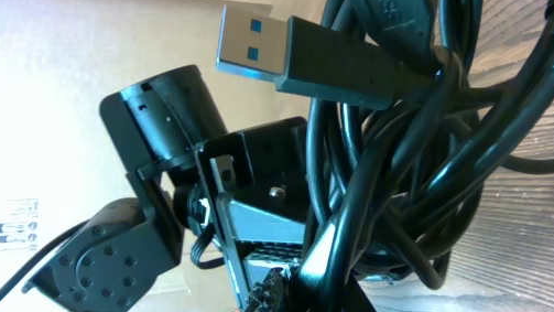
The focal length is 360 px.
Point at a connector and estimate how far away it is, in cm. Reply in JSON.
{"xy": [322, 65], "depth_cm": 8.2}
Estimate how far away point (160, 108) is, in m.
0.223
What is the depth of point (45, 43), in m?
0.775
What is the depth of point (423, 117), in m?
0.090
